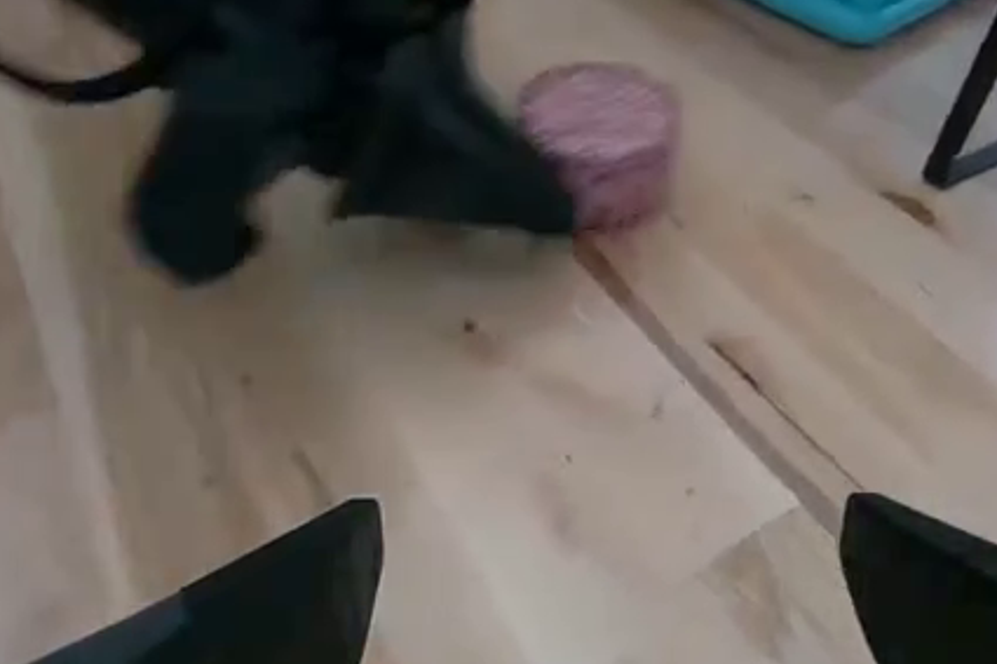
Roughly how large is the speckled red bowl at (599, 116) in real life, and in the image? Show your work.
Actual size ~ 6.4 cm
Edge pixels: (571, 67), (656, 211)
Size in pixels = sqrt((656 - 571)**2 + (211 - 67)**2) = 167 px
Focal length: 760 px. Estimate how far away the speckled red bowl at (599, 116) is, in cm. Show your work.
Depth = focal length * actual size / size in pixels = 760 * 6.4 / 167 = 29.1 cm
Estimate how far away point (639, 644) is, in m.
0.195
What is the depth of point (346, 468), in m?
0.227
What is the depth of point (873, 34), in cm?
37.5
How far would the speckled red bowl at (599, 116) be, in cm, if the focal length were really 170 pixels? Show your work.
Depth = focal length * actual size / size in pixels = 170 * 6.4 / 167 = 6.5 cm
